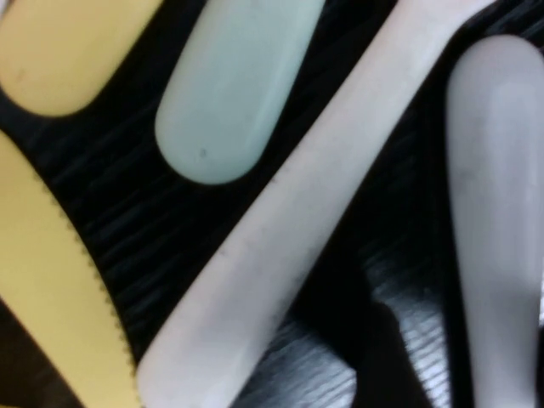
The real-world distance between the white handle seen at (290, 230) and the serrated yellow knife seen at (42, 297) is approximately 55 mm.
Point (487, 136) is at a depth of 103 mm.
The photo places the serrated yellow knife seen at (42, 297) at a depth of 110 mm.
